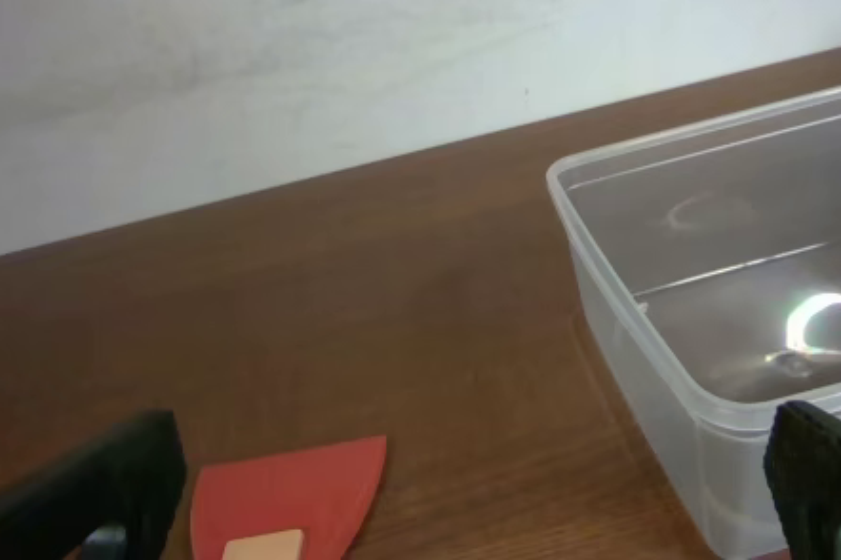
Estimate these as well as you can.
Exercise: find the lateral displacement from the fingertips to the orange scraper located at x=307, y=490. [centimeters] 8.1 to the left
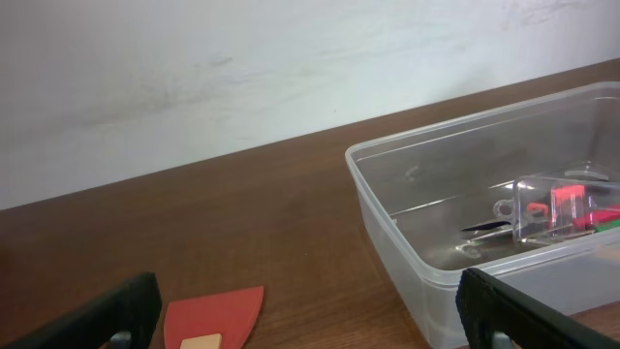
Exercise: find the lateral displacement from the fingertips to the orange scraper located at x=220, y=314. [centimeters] 8.4 to the left
